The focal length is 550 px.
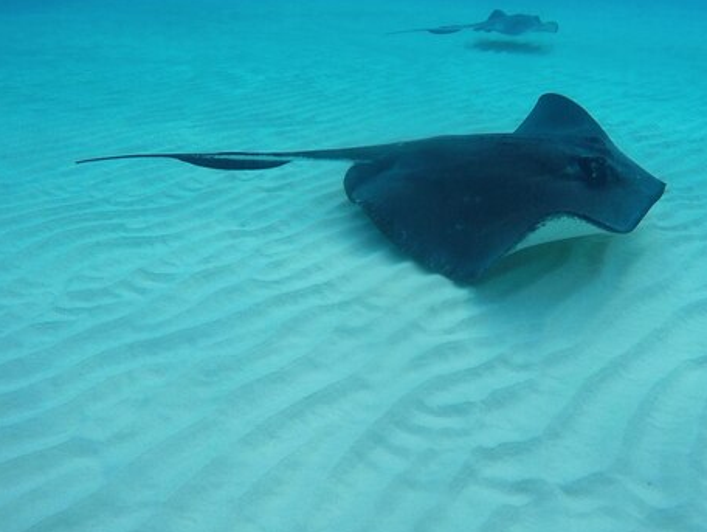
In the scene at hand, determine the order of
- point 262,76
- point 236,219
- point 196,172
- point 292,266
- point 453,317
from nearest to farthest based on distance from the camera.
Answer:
point 453,317
point 292,266
point 236,219
point 196,172
point 262,76

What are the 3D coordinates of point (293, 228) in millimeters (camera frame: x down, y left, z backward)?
(-277, 439, -4201)

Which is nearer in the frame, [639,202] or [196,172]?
[639,202]

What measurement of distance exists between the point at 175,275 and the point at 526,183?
7.45 ft

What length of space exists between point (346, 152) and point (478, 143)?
3.22ft

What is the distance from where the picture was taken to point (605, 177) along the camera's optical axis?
338 cm

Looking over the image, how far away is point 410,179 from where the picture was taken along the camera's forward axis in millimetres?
3763

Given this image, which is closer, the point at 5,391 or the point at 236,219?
the point at 5,391

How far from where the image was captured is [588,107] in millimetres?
8048

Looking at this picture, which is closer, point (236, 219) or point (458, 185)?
point (458, 185)

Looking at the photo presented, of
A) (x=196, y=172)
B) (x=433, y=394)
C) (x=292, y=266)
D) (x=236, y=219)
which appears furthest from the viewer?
(x=196, y=172)

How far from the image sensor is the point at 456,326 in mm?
3056

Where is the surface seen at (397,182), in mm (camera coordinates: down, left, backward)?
(-574, -306, -3811)

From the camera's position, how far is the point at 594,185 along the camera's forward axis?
334 centimetres

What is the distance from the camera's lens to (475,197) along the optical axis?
3361 mm

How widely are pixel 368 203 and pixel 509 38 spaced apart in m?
12.8

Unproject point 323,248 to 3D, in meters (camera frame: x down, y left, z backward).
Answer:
(-0.12, 0.20, -3.88)

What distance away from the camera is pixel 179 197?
4.82m

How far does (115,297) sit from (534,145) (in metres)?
2.81

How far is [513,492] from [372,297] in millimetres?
1452

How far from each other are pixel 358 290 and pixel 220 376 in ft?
3.23

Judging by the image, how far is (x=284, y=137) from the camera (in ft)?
21.4

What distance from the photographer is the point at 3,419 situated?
8.40 feet
